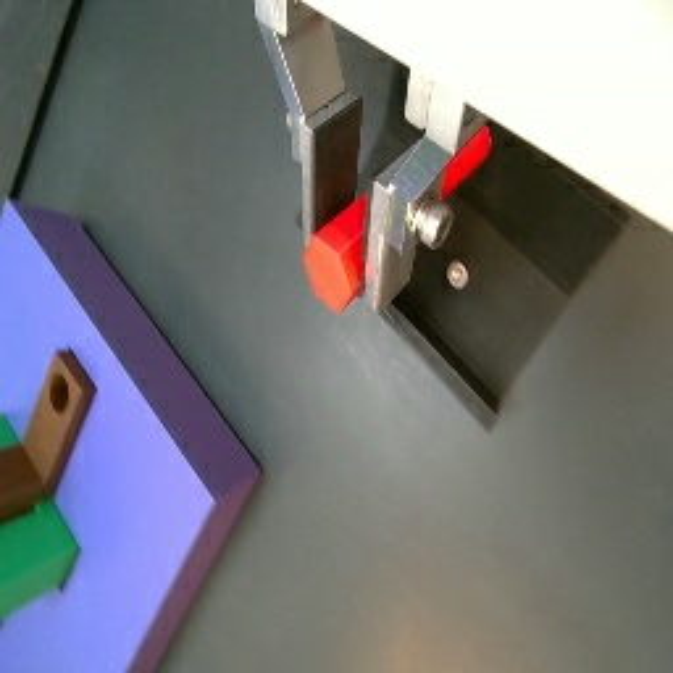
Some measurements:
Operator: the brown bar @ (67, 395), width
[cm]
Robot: 3.3 cm
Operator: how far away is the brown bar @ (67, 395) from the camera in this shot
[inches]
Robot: 10.9 in
